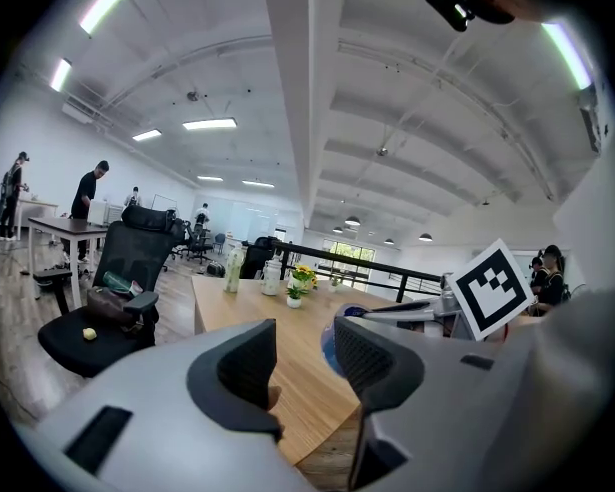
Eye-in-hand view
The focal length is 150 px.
closest between the spot at pixel (307,192) and the spot at pixel (206,194) = spot at pixel (307,192)
real distance the spot at pixel (228,319) to the spot at pixel (254,226) (metres) = 5.15
distance from camera to the spot at pixel (263,220) (metres) = 5.29
shallower of the spot at pixel (228,319) and the spot at pixel (254,226) = spot at pixel (228,319)
